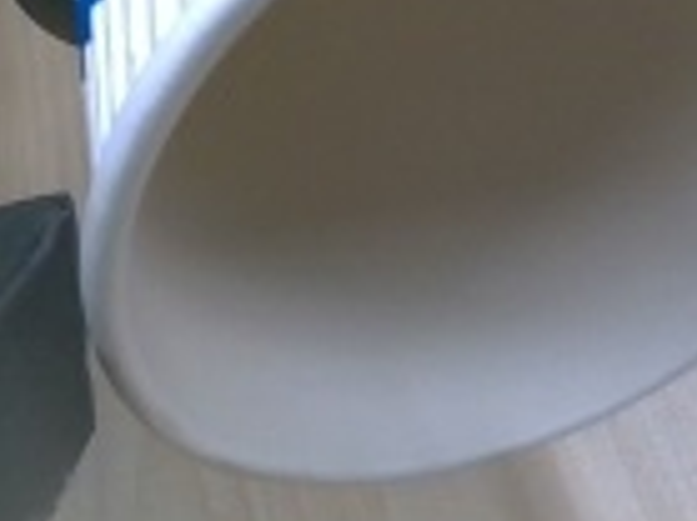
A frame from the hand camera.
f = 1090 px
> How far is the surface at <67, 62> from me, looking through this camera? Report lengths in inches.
11.3
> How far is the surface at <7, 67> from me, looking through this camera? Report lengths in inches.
11.4
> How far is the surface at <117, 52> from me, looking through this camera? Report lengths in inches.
3.0
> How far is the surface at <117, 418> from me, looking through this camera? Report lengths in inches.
8.3
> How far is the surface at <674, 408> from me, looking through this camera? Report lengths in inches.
7.4
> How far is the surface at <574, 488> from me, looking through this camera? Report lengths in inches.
7.2
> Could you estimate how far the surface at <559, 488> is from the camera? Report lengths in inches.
7.3
